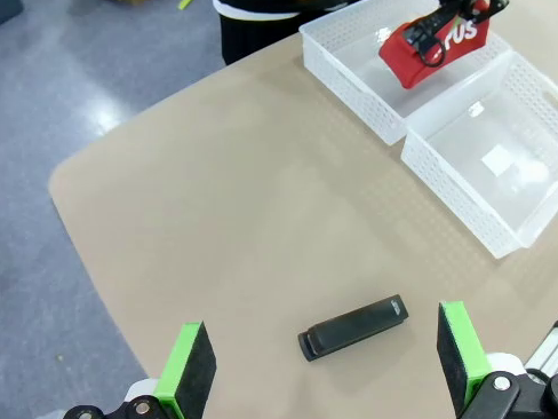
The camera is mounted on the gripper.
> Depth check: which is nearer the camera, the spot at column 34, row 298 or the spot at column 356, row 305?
the spot at column 356, row 305
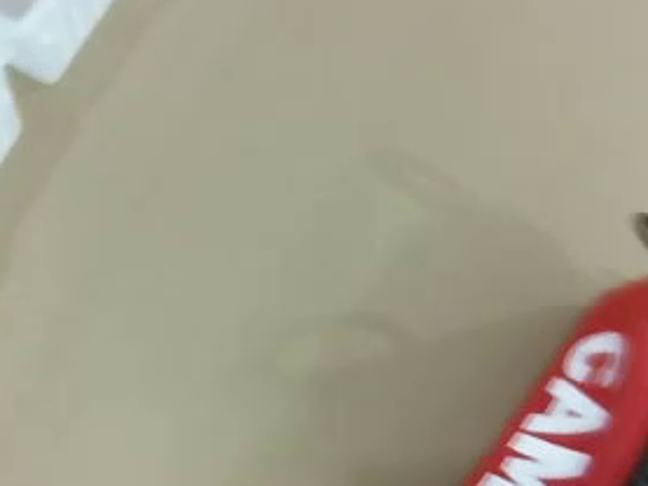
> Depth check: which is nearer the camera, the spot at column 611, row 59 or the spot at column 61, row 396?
the spot at column 61, row 396
